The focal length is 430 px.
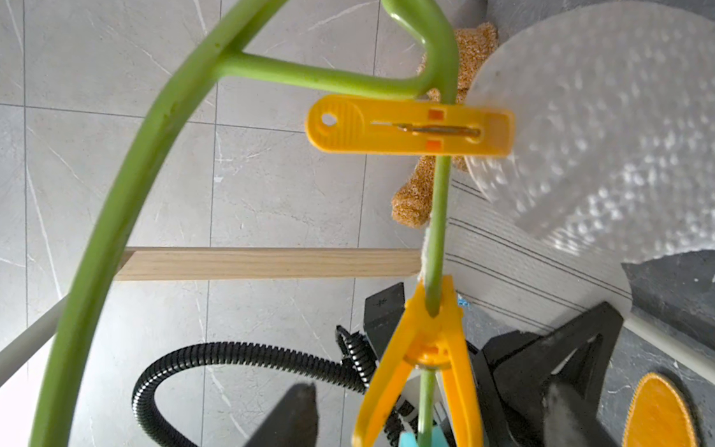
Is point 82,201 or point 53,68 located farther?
point 82,201

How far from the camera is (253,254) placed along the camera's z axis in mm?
418

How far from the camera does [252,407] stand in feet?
2.887

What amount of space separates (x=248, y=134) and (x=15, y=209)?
0.339 meters

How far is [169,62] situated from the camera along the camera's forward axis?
705mm

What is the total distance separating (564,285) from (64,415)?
220 millimetres

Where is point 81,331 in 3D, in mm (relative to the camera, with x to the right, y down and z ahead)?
(-60, 21, 113)

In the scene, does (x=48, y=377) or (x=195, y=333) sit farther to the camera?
(x=195, y=333)

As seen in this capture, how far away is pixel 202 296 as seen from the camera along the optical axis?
0.815 meters

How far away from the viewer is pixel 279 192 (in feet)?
2.562

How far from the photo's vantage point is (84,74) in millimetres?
698

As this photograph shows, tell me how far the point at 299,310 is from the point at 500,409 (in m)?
0.635

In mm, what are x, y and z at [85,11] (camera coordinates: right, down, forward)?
(-389, -294, 674)

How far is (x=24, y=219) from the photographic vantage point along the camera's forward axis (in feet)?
2.453

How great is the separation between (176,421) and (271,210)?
382mm

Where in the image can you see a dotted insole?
(673, 136)

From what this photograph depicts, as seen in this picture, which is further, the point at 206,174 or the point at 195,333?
the point at 195,333

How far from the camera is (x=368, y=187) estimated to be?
79.9 cm
